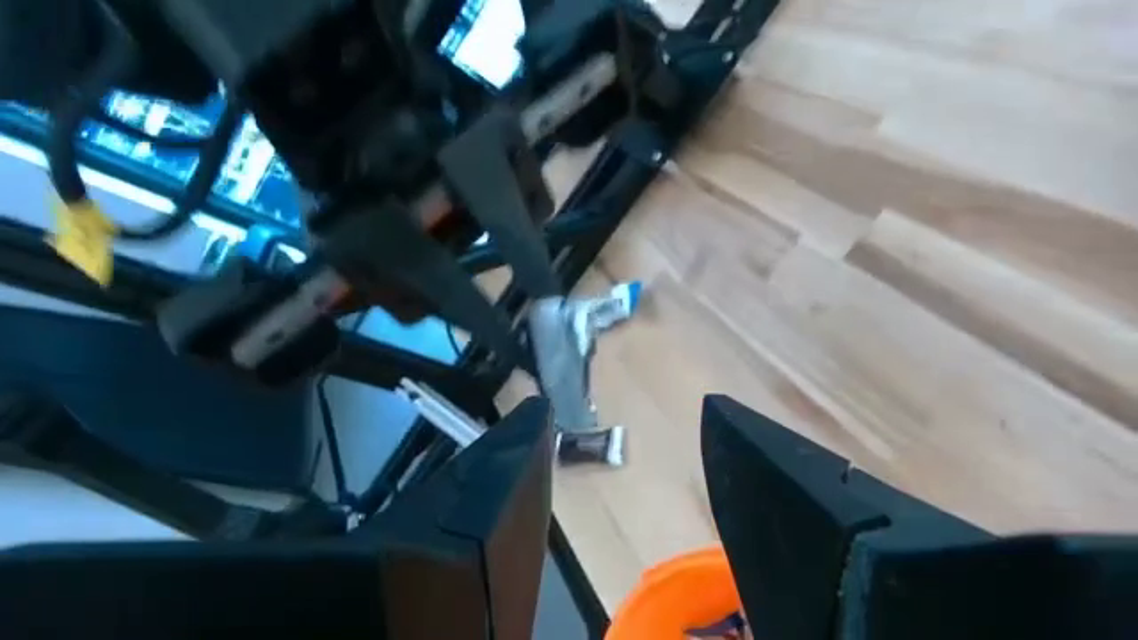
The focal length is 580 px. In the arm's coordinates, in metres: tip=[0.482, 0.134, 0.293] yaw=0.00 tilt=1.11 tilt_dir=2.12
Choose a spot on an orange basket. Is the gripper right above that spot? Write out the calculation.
Orange basket: at (685, 596)
Going straight down, the gripper lands at: (1030, 556)
Gap right in the image ≈ -0.142 m
Gap up in the image ≈ -0.016 m
Image right, in the arm's axes = (cos(yaw), sin(yaw)) = (cos(0.00), sin(0.00)) = (1.000, 0.000)
Image up, in the arm's axes = (-sin(yaw), cos(yaw)) = (0.000, 1.000)
Move = gap right * image right + gap up * image up = -0.142 * (1.000, 0.000) + (-0.016) * (0.000, 1.000) = (-0.142, -0.016) m
New position = tip + move = (0.482, 0.134) + (-0.142, -0.016) = (0.340, 0.118) m
Length of the move = sqrt((-0.142)^2 + (-0.016)^2) = 0.143 m
Lined up (within 0.02 m)? 0.143 >= 0.02, so no
